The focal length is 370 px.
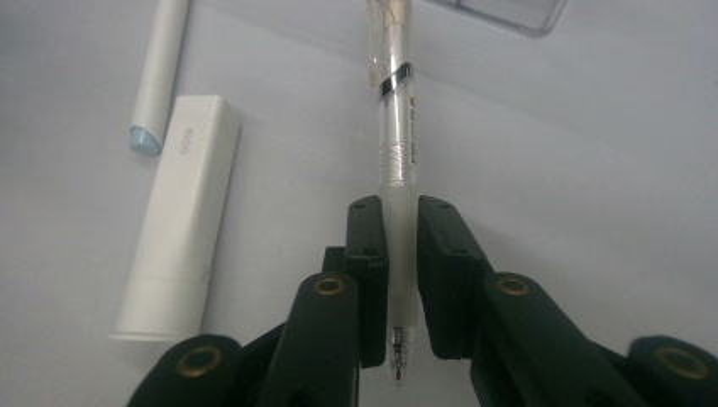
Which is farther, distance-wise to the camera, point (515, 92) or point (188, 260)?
point (515, 92)

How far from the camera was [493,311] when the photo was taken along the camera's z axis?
6.3cm

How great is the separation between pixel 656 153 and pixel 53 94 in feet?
0.852

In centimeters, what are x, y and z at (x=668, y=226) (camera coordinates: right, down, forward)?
(10.9, 0.8, 12.9)

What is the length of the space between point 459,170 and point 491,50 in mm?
61

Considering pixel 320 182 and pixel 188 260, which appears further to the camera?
pixel 320 182

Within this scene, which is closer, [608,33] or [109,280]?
[109,280]

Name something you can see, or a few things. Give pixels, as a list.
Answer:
- clear pen (395,128)

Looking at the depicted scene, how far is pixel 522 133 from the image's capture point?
14.6cm

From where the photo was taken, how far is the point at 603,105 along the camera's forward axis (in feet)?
0.485

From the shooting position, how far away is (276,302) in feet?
0.426

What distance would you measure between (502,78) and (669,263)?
92mm

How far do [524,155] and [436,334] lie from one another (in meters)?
0.094

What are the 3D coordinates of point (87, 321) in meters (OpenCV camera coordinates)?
(-0.099, 0.043, 0.132)

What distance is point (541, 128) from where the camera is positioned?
0.146m

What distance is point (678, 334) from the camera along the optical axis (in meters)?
0.117

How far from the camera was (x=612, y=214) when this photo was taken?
0.132 meters

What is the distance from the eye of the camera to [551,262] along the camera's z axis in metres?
0.128
